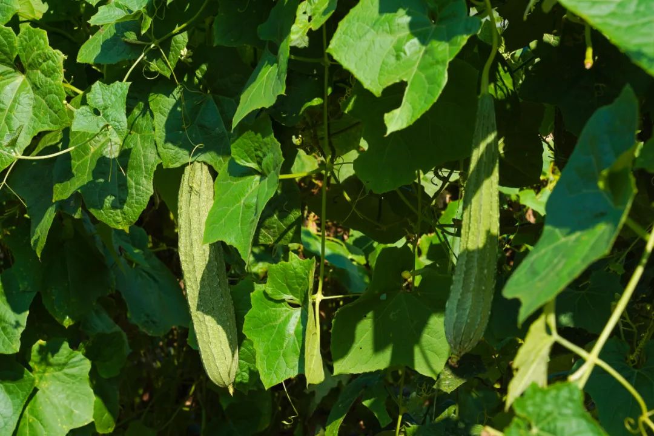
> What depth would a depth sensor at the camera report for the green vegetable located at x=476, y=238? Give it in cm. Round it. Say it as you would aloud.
One hundred fifteen centimetres
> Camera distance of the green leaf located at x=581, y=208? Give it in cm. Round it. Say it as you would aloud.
Ninety-nine centimetres
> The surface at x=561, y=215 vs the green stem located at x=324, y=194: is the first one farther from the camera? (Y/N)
N
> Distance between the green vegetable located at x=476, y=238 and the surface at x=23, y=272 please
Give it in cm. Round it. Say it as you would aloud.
Eighty-nine centimetres
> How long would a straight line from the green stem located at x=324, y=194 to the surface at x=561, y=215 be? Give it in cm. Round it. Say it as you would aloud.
Forty-nine centimetres
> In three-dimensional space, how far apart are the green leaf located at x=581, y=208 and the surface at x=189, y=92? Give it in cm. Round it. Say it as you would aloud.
Sixty-eight centimetres
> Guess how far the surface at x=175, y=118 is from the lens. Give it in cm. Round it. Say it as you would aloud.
One hundred forty-nine centimetres
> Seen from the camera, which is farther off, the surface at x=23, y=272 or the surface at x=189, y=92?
The surface at x=23, y=272
